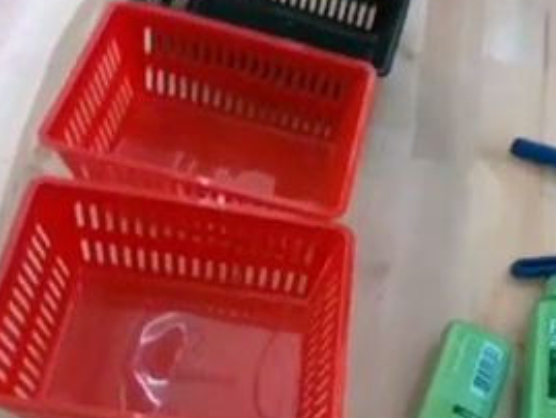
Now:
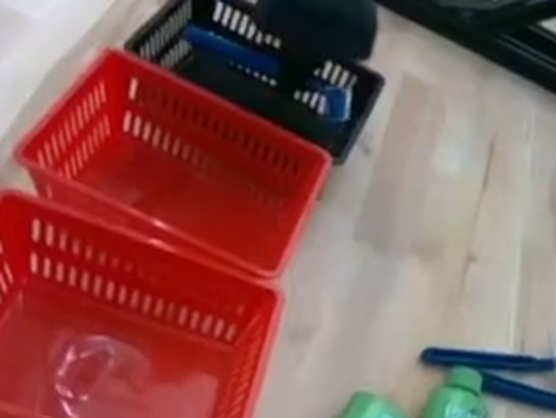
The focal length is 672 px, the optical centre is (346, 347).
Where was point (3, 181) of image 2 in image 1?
[35, 169]
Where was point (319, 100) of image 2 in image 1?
[347, 8]
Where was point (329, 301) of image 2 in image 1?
[400, 229]
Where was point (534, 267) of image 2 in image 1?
out of view
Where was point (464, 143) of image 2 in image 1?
[514, 24]
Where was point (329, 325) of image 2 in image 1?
[405, 256]
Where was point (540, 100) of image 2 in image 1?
out of view
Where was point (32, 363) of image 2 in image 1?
[105, 355]
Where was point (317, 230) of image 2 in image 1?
[372, 155]
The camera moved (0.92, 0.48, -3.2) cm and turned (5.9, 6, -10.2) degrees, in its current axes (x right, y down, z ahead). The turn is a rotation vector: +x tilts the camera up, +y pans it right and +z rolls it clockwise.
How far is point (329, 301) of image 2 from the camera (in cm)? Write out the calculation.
Match in image 1: (400, 229)
Lens distortion: small
Without the rotation = (400, 229) rotated by (-5.9, -6, 10.2) degrees = (343, 304)
Shift in x = 343 - 329 = 14 px
Pixels from centre = 343 - 346 = -3 px
Depth = (focal length * move right - pixels from centre * move ahead) / shift = (672 * 0.92 - (-3) * (-3.2)) / 14 = (618.24 - 9.6) / 14 = 608.64 / 14 = 43.5 cm
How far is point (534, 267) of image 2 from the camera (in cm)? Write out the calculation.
Match in image 1: out of view, so can't triangulate
Depth by eye: about 53.0 cm
